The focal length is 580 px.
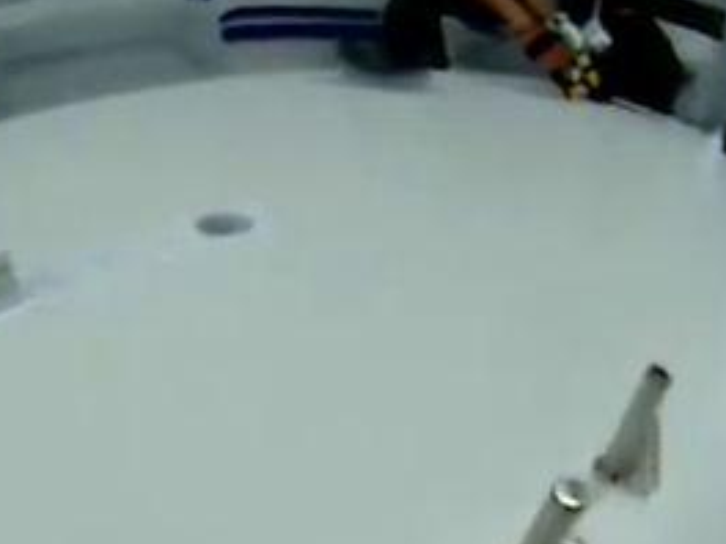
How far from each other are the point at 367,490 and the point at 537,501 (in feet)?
0.236

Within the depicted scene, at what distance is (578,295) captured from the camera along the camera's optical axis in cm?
38.6

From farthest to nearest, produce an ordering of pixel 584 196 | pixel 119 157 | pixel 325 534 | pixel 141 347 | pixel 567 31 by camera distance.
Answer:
pixel 567 31, pixel 584 196, pixel 119 157, pixel 141 347, pixel 325 534

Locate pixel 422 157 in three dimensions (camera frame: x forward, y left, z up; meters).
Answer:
(0.611, -0.063, 0.122)

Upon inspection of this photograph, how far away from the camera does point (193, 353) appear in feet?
0.911

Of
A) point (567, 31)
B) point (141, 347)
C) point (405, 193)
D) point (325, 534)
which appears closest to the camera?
point (325, 534)

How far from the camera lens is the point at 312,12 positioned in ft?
7.608

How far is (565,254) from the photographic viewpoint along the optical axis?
1.456ft

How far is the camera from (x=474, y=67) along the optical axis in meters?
1.439

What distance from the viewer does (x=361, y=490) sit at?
21.3 centimetres

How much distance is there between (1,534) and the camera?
0.169m

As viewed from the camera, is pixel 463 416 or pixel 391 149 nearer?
pixel 463 416

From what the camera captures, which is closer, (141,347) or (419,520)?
(419,520)

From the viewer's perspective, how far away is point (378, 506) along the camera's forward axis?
207 mm

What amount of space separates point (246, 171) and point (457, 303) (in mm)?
259

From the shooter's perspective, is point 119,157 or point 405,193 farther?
point 119,157

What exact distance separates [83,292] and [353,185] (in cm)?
25.9

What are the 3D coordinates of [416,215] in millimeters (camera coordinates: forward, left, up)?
(463, -42, 46)

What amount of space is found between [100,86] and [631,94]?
1993 millimetres

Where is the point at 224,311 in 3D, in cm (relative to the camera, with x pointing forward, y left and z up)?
(31.3, 7.5, -2.1)

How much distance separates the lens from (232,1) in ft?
6.779

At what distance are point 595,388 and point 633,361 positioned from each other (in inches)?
2.00

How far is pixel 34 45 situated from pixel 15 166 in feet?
1.190
